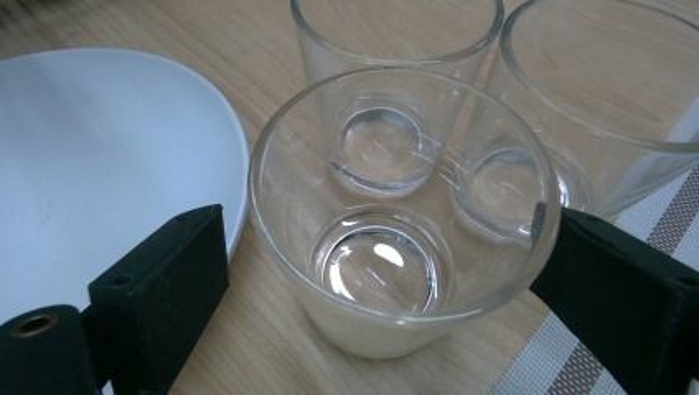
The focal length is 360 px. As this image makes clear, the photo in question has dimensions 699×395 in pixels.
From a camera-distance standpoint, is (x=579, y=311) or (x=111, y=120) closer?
(x=579, y=311)

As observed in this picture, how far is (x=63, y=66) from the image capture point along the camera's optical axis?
202 mm

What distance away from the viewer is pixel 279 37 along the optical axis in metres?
0.25

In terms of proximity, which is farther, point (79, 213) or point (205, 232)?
point (79, 213)

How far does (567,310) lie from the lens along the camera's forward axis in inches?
3.26

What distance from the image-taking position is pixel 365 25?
6.30 inches

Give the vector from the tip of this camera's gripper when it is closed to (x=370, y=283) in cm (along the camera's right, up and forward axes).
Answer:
(0.1, -3.1, 4.4)

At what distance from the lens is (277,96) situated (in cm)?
21.8

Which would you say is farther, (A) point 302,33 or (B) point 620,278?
(A) point 302,33

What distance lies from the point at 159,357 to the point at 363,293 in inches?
3.94

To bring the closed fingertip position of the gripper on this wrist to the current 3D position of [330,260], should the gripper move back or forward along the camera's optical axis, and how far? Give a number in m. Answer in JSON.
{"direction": "forward", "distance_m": 0.049}

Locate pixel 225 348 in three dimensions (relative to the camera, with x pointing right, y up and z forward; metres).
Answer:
(-0.049, -0.060, 0.142)

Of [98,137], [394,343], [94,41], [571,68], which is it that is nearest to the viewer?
[394,343]

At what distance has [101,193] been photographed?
0.17 meters

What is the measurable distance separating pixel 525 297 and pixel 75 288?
0.19 metres

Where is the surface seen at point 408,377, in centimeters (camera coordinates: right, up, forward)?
(2.3, -6.9, 13.7)

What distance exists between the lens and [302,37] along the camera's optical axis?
118 millimetres

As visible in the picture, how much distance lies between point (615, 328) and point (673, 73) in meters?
0.11

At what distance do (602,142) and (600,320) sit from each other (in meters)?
0.05

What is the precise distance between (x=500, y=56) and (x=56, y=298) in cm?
18.8

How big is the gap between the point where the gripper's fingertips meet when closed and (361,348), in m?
0.05

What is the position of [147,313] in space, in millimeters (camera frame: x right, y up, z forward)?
(-34, -20, 60)

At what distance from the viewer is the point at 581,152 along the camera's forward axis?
0.327 feet

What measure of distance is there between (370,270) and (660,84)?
130 millimetres

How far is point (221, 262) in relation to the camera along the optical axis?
0.277 ft

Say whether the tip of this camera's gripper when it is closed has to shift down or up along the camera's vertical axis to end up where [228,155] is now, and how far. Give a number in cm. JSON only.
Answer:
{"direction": "up", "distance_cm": 2.6}

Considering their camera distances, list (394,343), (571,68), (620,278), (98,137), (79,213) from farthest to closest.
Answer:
(98,137)
(79,213)
(571,68)
(394,343)
(620,278)
